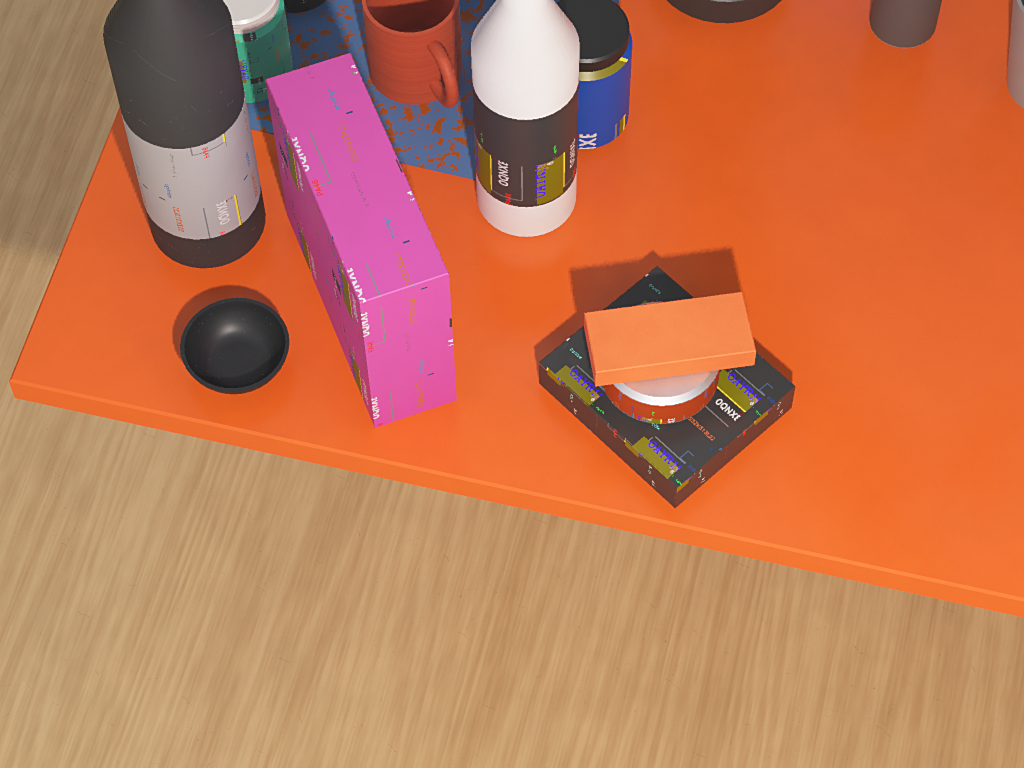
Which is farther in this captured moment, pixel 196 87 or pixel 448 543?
pixel 448 543

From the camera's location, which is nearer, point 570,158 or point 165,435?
point 570,158

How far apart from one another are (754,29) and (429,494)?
0.701 m

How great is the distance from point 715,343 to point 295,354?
31.8cm

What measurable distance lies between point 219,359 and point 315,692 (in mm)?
640

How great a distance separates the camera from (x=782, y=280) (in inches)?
72.44

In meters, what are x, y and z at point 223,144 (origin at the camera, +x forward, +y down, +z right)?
(1.731, -0.169, -0.203)

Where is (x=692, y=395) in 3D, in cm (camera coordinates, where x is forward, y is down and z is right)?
(171.6, 0.8, 12.6)

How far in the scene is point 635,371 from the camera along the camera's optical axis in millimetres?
1706

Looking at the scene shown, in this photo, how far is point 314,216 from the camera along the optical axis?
5.613 ft

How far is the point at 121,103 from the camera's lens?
67.16 inches

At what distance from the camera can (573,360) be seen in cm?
176.8

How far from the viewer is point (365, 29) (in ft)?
6.174

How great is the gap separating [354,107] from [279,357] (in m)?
0.201

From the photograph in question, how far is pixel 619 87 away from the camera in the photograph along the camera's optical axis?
6.043ft

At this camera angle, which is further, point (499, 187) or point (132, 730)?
point (132, 730)

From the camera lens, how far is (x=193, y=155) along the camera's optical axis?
67.90 inches
